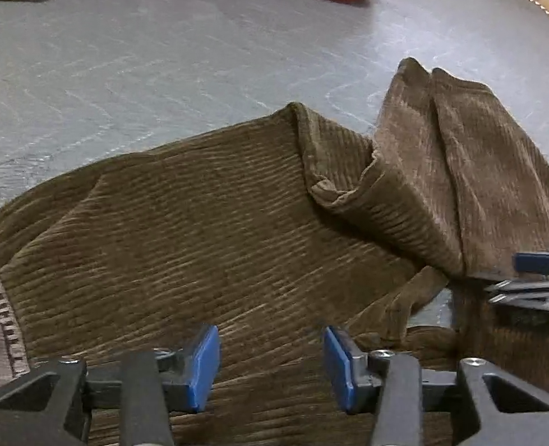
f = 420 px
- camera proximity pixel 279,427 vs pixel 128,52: Pixel 279,427
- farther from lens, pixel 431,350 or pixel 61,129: Pixel 61,129
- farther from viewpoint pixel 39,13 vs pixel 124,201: Pixel 39,13
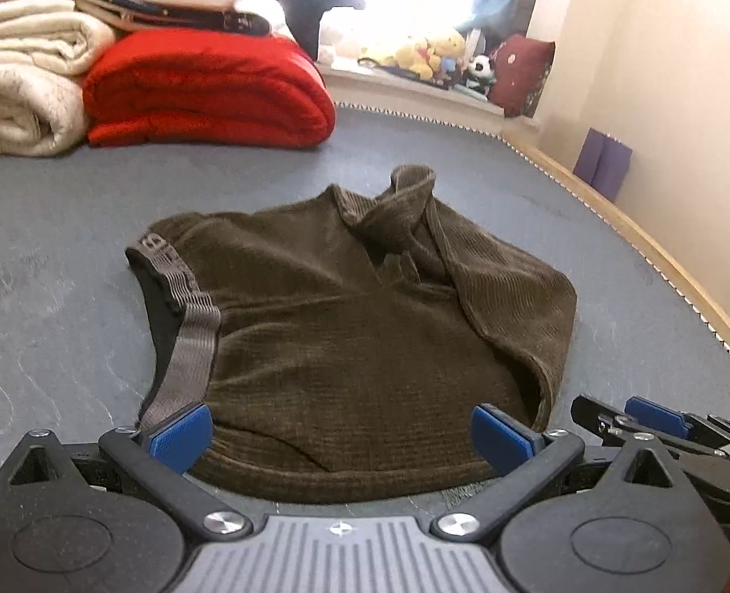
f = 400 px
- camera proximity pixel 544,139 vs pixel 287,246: Pixel 287,246
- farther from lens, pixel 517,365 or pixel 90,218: Pixel 90,218
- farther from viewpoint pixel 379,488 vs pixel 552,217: Pixel 552,217
